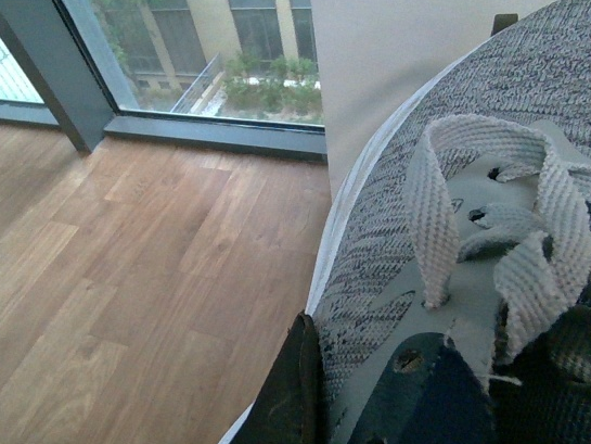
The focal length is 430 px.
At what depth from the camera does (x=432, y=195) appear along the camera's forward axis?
0.263 feet

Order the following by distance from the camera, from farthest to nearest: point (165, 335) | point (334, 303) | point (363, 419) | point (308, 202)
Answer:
point (308, 202), point (165, 335), point (334, 303), point (363, 419)

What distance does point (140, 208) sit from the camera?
1167 mm

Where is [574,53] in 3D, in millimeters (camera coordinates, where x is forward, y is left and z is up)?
(130, -81, 49)

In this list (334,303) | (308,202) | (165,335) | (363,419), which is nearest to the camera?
(363,419)

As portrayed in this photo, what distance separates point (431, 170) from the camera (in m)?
0.082

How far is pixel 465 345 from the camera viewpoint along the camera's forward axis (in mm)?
68

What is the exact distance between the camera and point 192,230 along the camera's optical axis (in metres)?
1.080

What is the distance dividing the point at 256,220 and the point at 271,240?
0.080 metres

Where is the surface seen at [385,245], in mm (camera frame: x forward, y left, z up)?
(98, -20, -5)

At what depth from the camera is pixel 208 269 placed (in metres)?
0.984

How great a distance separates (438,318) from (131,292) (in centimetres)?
99.0

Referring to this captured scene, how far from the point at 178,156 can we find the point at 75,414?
2.514 feet

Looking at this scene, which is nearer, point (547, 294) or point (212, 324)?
point (547, 294)

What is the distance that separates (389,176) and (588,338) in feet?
0.211

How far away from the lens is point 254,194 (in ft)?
3.762

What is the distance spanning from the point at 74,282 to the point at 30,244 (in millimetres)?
225

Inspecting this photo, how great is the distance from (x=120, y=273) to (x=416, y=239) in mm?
1038

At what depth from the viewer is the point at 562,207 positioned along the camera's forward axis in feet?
0.247

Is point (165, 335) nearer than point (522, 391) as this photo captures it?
No

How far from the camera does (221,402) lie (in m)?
0.769

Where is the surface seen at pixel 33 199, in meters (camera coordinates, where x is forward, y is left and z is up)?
(1.261, 0.787, 0.069)

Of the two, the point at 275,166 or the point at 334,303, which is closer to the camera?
the point at 334,303
